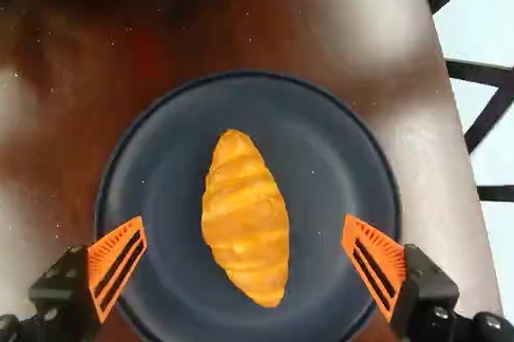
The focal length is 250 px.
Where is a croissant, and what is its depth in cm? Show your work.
Pixel: (246, 220)
Opposite edges: (244, 133), (244, 293)
Apparent span = 293 - 133 = 160 px
Actual span: about 12.5 cm
Depth = focal length * actual span / apparent span = 250 * 12.5 / 160 = 19.5 cm
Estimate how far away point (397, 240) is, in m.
0.217
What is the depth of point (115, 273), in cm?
14.1
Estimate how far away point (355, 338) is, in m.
0.227
